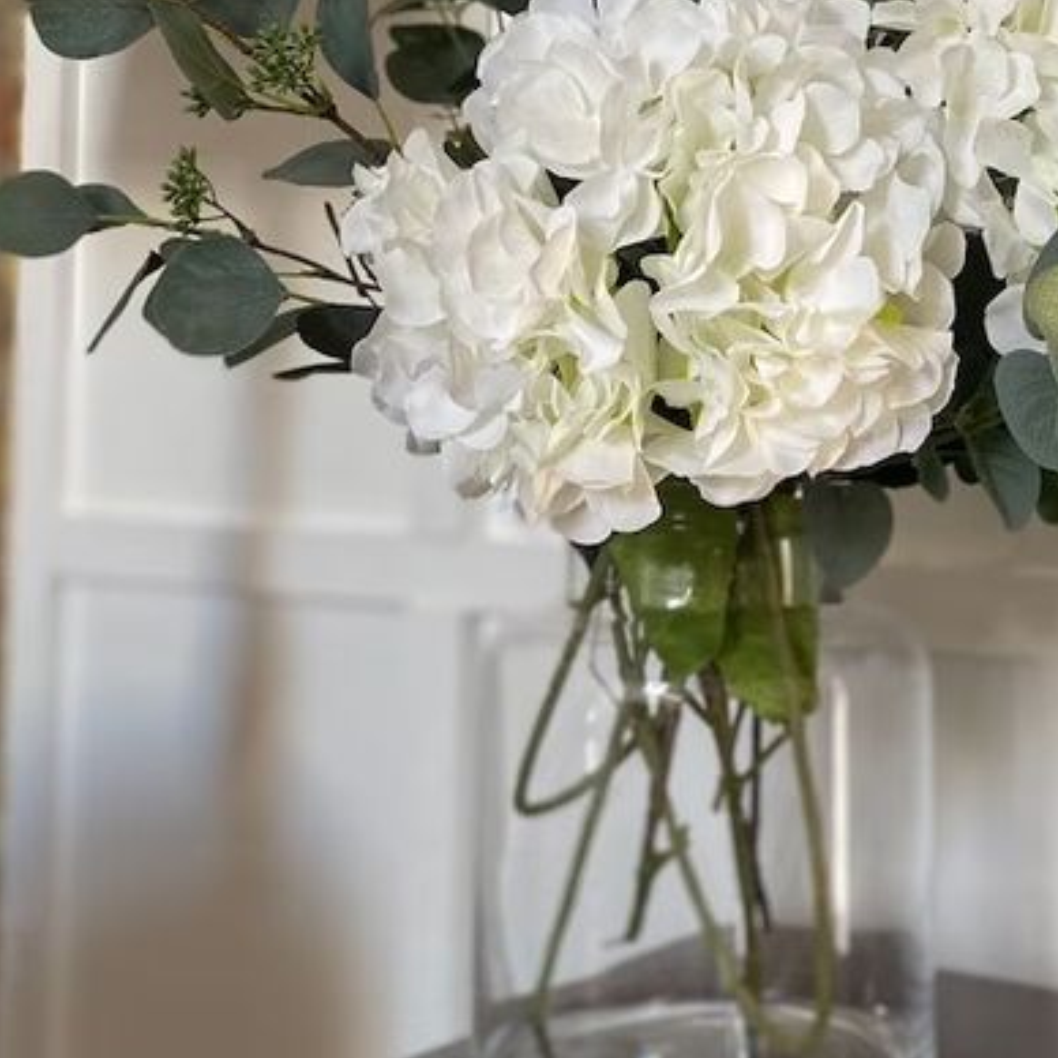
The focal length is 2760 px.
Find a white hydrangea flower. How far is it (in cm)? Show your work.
Location: (666, 254)
Edges: (361, 369), (939, 151)
Span in the image = √((939 − 361)² + (369 − 151)²) = 618 px
True span ≈ 19.0 cm
Depth = focal length × true span / span in the image = 2760 × 19.0 / 618 = 84.9 cm
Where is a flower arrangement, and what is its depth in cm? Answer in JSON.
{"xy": [811, 80], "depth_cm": 85.7}
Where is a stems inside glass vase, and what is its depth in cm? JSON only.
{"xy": [726, 797], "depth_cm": 101.3}
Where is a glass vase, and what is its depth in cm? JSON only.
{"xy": [702, 890], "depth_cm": 102.0}
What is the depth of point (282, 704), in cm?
151.5
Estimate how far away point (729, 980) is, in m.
1.015
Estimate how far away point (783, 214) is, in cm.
83.8
